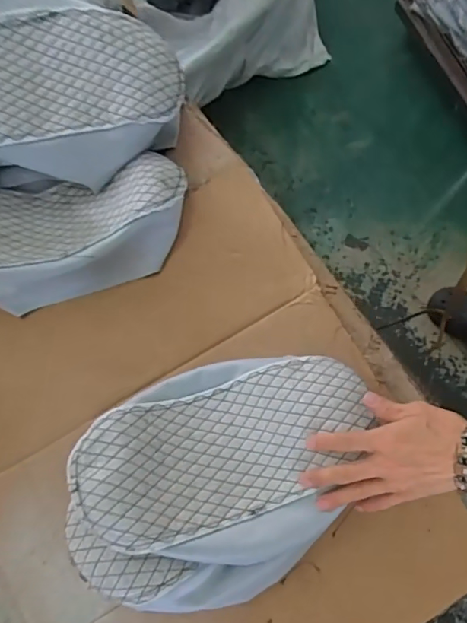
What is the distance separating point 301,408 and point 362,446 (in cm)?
8.2

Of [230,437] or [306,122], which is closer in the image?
[230,437]

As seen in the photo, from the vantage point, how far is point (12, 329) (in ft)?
2.418

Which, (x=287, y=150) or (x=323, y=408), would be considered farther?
(x=287, y=150)

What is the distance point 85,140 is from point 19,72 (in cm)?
11.3

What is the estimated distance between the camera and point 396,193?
147.9 centimetres

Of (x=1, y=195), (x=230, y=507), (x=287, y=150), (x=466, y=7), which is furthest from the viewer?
(x=287, y=150)

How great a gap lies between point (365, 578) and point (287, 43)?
5.001 ft

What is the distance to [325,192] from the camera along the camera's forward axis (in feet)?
5.033

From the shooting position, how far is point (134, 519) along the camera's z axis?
505 millimetres

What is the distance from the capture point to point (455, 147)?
1.479 metres

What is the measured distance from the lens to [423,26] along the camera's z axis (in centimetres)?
145.4

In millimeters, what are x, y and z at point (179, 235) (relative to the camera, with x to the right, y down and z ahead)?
(-60, -97, 715)

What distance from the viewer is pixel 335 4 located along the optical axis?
5.633ft

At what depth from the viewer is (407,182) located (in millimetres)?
1483

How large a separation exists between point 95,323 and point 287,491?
34.1 centimetres

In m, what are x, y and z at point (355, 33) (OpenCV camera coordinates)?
(0.407, -0.877, 1.665)

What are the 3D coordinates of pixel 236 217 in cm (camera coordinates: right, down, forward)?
(1.4, -12.3, 71.9)

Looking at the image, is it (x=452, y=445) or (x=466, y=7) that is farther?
(x=466, y=7)

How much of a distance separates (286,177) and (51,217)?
959mm

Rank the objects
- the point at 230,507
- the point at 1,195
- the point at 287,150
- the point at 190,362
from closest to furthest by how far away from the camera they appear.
the point at 230,507 → the point at 190,362 → the point at 1,195 → the point at 287,150

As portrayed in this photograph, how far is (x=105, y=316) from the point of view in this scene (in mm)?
721

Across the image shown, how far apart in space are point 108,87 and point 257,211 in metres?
0.236
